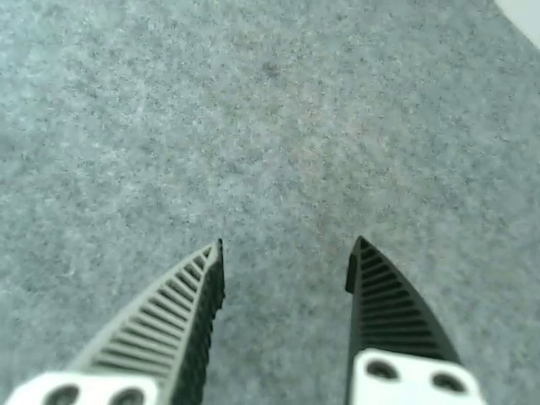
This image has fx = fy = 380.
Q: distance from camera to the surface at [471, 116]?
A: 22.8 centimeters.
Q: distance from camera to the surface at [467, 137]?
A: 22.2 centimeters.
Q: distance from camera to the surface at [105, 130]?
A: 16.1 centimeters.
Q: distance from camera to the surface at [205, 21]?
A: 19.2 centimeters.
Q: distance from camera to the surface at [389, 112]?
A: 21.0 centimeters.
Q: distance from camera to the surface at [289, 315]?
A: 16.1 centimeters.
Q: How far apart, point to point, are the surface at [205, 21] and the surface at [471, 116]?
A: 16.1 centimeters.
